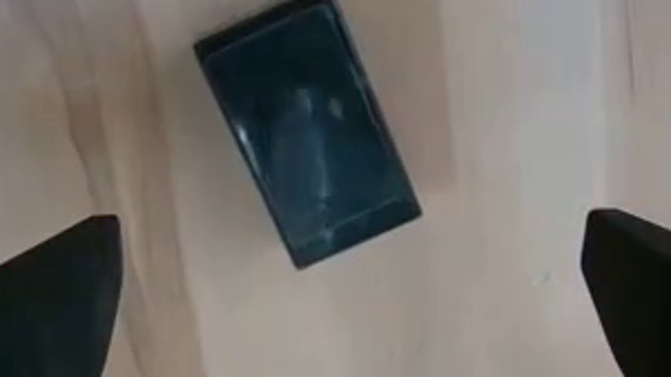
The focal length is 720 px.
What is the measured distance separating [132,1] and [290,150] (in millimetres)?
52

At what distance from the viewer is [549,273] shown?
210 mm

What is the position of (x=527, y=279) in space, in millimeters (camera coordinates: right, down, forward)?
(53, 25, 210)

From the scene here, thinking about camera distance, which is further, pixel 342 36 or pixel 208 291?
pixel 208 291

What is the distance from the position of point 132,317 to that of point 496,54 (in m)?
0.12

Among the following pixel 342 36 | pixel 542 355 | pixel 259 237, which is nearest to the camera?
pixel 342 36

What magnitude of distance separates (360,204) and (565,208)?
0.07 meters

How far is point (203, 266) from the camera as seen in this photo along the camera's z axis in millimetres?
191

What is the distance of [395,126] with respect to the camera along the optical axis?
0.621 feet

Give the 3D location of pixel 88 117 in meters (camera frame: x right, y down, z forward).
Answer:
(-0.060, -0.017, 0.174)

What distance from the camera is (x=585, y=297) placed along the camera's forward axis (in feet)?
0.70

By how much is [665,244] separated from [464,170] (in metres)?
0.10

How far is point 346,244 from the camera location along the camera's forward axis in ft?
0.59

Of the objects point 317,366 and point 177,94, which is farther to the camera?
point 317,366

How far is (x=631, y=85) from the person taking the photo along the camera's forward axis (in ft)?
0.65

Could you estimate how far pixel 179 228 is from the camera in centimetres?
18.7

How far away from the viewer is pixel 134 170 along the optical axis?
0.18 meters

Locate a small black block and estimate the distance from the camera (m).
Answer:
(308, 128), 0.168 m
